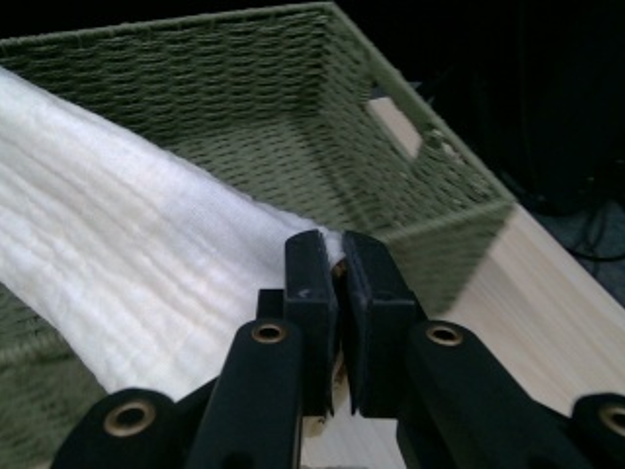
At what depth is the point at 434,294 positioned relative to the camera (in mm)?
291

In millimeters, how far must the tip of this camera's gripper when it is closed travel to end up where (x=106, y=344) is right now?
64

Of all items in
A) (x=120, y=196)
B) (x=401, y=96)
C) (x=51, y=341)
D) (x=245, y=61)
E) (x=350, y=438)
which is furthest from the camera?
(x=245, y=61)

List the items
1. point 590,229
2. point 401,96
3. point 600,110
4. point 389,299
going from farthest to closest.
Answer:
point 590,229 > point 600,110 > point 401,96 > point 389,299

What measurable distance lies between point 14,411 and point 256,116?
1.090ft

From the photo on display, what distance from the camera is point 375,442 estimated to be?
0.266 metres

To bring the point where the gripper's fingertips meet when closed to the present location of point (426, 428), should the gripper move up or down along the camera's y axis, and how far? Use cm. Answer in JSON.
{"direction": "down", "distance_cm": 2.3}

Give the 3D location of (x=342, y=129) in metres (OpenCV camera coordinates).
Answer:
(0.029, -0.102, 0.417)

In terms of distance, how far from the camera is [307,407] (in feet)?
0.255

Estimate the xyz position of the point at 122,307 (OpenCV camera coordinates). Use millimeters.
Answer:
(-54, 21, 117)

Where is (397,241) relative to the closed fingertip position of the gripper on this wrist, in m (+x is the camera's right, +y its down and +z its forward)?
(0.041, -0.005, 0.107)

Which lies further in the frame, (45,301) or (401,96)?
(401,96)

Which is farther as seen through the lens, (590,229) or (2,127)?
(590,229)

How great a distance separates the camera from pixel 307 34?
39.0 centimetres

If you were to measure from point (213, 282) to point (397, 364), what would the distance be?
0.059 meters

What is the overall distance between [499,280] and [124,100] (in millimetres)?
351

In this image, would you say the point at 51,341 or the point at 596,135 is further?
the point at 596,135

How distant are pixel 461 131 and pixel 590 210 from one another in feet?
1.558

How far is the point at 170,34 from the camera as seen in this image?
13.30 inches

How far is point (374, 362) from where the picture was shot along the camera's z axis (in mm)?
76

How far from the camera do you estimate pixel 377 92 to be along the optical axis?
50.8 centimetres

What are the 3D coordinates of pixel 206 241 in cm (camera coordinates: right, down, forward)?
(-3.0, 0.2, 11.9)

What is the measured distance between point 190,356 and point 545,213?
1.446 m

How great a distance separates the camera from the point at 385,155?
35.6cm

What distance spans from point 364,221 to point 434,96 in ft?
3.444

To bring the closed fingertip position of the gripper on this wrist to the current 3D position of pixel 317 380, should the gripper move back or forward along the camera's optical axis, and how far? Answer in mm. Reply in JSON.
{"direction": "back", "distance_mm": 35}

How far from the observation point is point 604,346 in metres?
0.324
